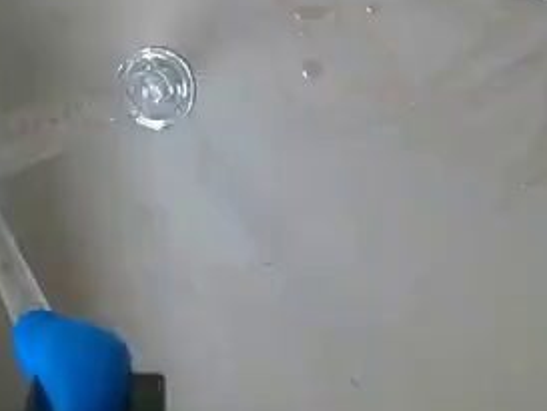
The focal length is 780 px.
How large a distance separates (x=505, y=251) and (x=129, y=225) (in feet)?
0.872

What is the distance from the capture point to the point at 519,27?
1.630ft

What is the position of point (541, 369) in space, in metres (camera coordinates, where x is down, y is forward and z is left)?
(0.106, 0.555, -0.173)

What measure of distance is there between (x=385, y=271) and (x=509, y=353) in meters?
0.095

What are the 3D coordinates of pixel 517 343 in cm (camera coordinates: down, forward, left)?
(9.0, 55.3, -15.8)

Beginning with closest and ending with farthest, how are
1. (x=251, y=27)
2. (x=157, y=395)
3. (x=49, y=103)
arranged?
1. (x=157, y=395)
2. (x=251, y=27)
3. (x=49, y=103)

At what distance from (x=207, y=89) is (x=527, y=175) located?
21.7 centimetres

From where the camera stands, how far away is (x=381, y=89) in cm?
52.5

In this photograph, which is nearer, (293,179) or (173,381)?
(293,179)

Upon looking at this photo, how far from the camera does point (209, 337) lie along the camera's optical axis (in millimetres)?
605

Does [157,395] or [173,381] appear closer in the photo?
[157,395]

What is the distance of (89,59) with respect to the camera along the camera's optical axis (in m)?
0.564

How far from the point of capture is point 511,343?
55.4cm

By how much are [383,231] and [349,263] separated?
0.034 m

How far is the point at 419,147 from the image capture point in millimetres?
531

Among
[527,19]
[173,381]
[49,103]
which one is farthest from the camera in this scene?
[173,381]

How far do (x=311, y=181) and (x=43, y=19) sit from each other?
235 mm

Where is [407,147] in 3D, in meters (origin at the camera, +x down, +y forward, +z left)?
(-0.039, 0.532, -0.086)

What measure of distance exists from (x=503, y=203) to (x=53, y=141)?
0.326m

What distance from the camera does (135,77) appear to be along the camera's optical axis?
0.560m

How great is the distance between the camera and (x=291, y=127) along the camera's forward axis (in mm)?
545

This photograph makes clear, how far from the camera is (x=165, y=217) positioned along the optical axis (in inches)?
23.06
